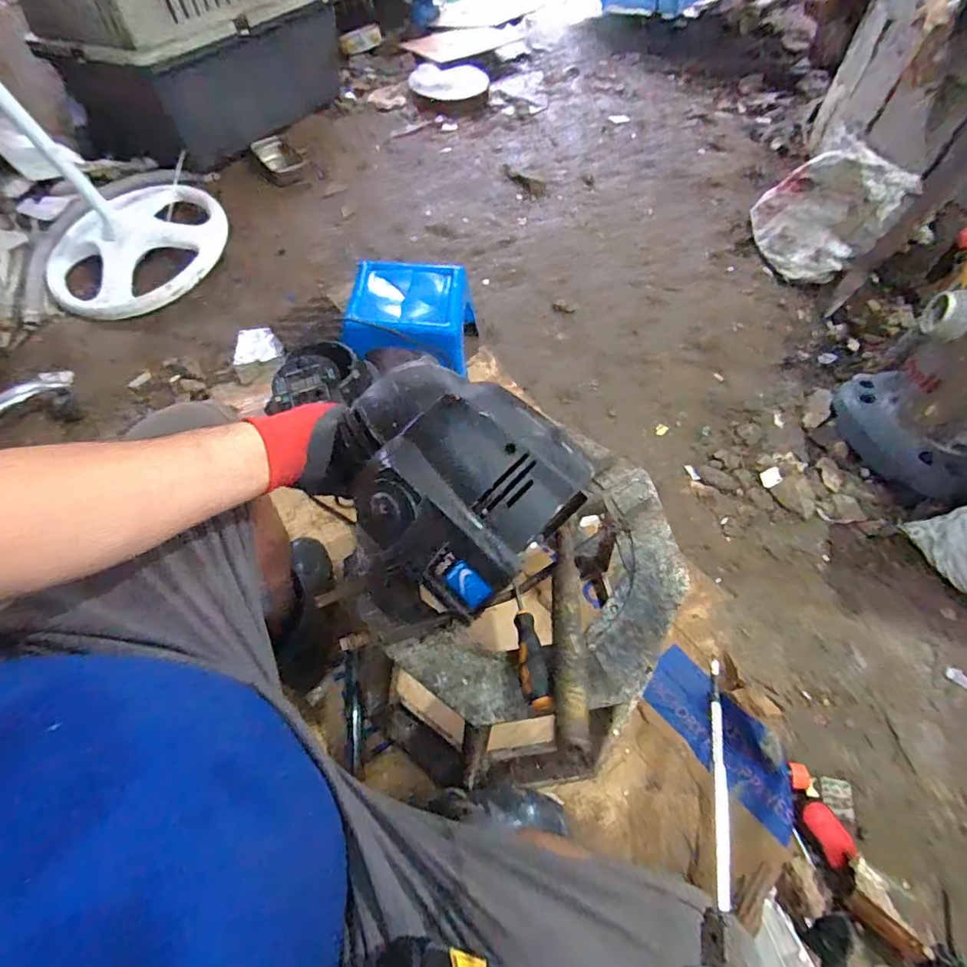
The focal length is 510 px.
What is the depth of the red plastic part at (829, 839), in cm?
74.7
